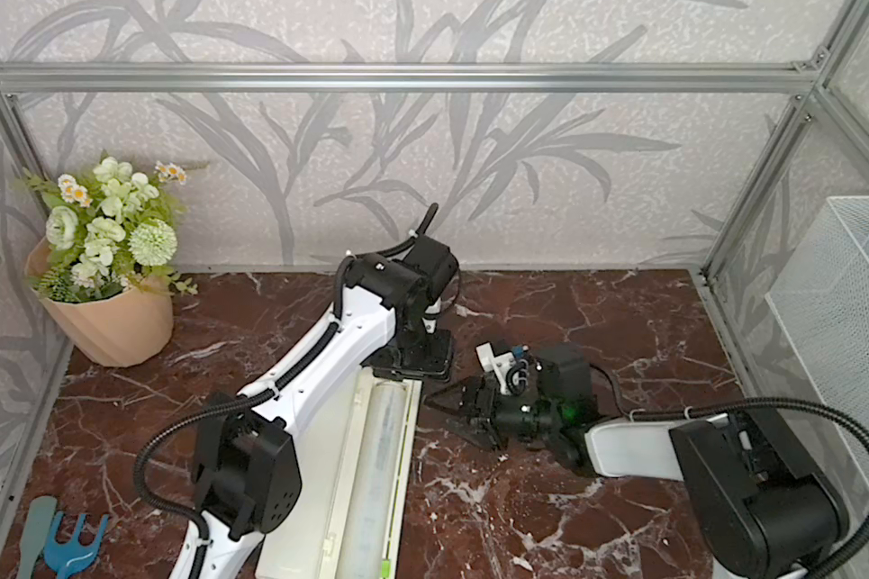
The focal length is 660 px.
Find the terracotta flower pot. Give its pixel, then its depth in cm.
(141, 320), 96.5 cm
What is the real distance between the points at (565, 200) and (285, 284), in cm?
52.1
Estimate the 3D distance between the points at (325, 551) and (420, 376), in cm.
24.6
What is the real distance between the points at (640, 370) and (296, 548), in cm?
63.7
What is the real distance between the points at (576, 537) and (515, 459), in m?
0.14
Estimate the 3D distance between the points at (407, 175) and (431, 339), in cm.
38.7
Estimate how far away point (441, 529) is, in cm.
92.1
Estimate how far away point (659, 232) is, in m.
1.22
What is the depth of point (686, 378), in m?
1.07
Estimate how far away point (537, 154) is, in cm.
109.3
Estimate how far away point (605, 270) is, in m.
1.25
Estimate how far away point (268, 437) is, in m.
0.58
